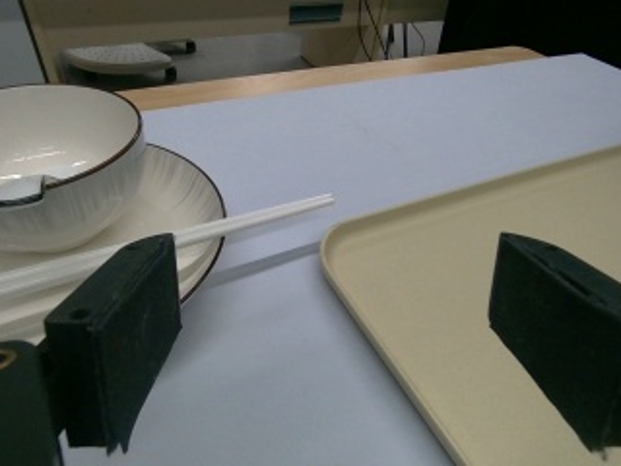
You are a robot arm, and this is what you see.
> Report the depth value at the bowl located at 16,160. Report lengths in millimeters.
248
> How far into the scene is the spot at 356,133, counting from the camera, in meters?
0.390
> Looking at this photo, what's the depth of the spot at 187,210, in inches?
10.5
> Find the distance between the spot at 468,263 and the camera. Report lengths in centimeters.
27.5
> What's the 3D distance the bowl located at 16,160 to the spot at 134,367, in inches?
9.4
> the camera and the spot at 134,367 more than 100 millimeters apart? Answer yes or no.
No.
